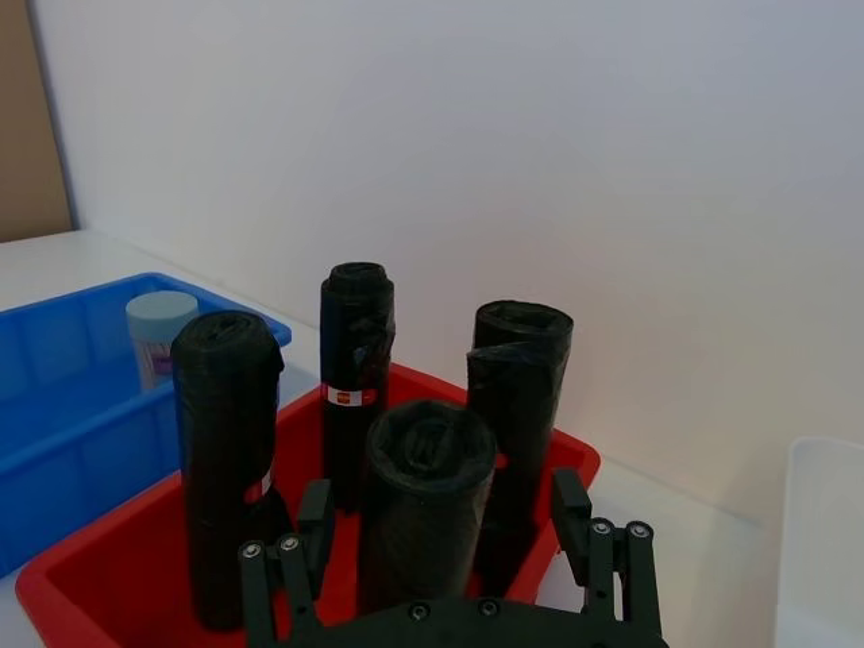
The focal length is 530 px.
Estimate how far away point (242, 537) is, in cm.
24.0
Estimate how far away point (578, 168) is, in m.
0.363
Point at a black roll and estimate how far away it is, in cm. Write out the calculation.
Position in the image: (429, 451)
Opposite edges: (364, 503), (482, 513)
Size in pixels = sqrt((482 - 364)^2 + (513 - 503)^2) = 118 px
Real size: about 3.7 cm
Distance from the camera = focal length * real size / size in pixels = 530 * 3.7 / 118 = 16.6 cm
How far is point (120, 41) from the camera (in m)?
0.582
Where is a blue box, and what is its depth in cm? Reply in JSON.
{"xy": [85, 439], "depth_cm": 29.1}
